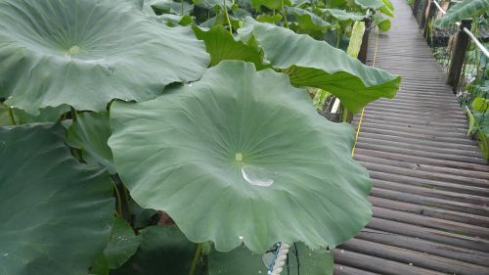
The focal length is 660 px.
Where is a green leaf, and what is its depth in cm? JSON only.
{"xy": [242, 162], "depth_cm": 135.7}
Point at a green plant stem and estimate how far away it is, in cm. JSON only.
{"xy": [117, 199], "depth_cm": 158.5}
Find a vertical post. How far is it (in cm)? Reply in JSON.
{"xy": [362, 56], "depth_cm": 349.2}
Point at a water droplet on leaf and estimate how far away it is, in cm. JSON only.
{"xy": [256, 175], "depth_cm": 133.3}
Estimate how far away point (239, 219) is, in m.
1.253
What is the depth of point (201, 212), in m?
1.252
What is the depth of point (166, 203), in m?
1.251
